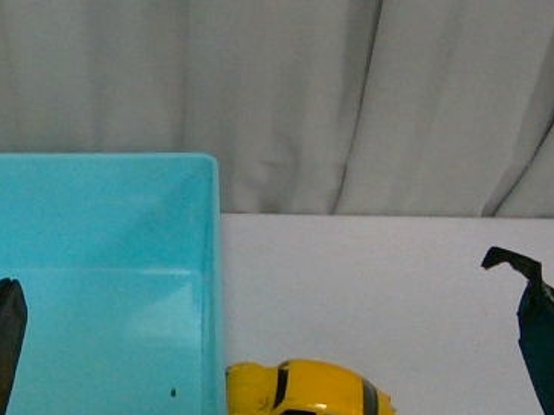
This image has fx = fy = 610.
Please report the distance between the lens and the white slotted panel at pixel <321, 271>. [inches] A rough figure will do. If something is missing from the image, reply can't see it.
can't see it

Can you tell me which is farther away, the yellow beetle toy at pixel <312, 412> or the surface at <298, 160>? If something is missing from the image, reply can't see it.
The surface at <298, 160>.

The surface at <80, 55> to the surface at <241, 223>, how far (inches)? A rough figure will do.
8 inches.

